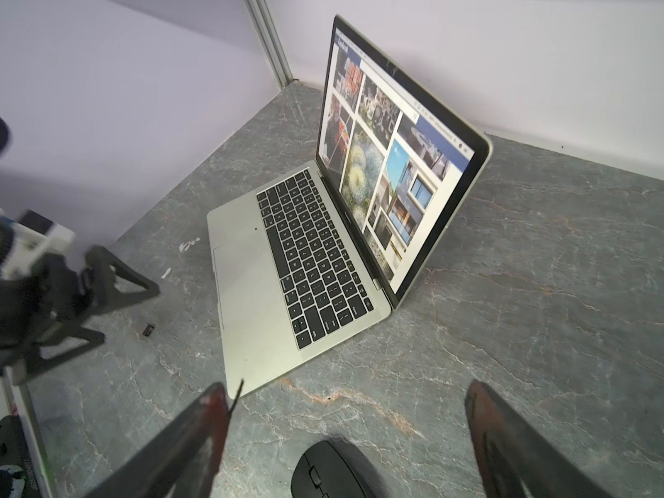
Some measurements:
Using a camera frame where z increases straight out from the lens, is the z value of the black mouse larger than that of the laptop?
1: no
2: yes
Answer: 1
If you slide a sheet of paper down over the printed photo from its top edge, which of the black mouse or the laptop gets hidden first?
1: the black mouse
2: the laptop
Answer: 2
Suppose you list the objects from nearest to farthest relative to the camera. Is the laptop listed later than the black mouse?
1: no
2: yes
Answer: 2
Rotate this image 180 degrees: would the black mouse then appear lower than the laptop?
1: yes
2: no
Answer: 2
